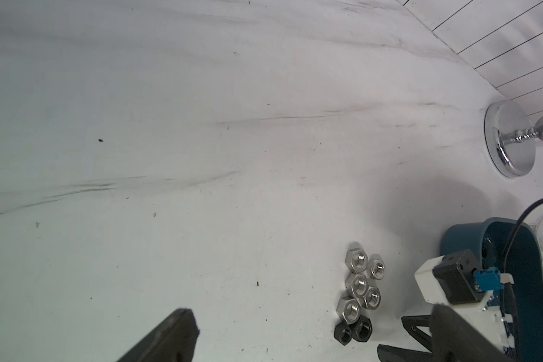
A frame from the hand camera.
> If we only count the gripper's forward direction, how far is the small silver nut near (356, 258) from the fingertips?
16.3 cm or so.
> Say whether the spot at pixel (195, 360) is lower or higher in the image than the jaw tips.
The spot at pixel (195, 360) is lower in the image.
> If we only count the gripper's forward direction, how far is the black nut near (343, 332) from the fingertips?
11.2 cm or so.
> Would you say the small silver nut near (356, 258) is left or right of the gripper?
The answer is right.
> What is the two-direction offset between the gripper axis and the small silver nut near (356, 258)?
It's 6.7 cm right and 13.2 cm down.
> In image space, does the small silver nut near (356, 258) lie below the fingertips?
No.
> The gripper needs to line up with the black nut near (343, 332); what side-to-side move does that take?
Just about 4.8 cm right.
